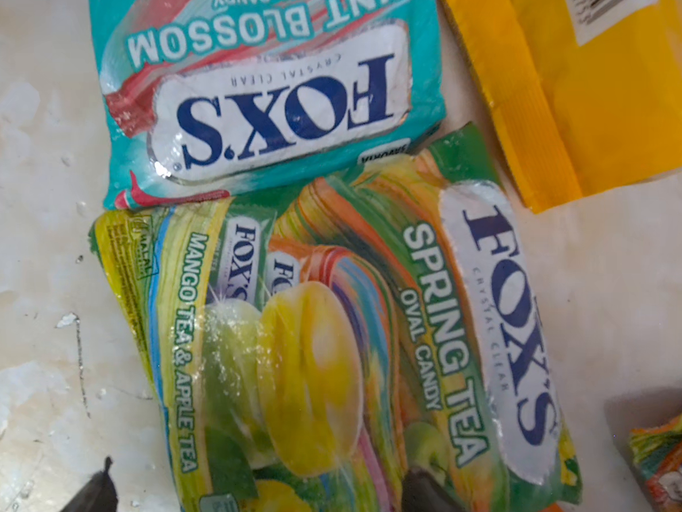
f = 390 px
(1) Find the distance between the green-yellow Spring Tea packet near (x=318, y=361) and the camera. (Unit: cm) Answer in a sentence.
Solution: The green-yellow Spring Tea packet near (x=318, y=361) has a depth from the camera of 11.4 cm.
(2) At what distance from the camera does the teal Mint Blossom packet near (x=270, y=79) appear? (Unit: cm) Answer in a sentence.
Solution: Looking through the camera, the teal Mint Blossom packet near (x=270, y=79) is about 12.4 cm away.
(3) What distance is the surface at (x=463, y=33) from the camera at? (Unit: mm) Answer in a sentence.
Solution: The surface at (x=463, y=33) lies at roughly 174 mm from the camera.
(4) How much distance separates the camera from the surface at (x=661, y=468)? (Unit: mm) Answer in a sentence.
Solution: The surface at (x=661, y=468) has a depth from the camera of 188 mm.
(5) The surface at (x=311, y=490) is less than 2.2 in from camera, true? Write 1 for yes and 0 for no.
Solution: 0
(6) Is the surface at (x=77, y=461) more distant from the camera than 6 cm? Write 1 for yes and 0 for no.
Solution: 1
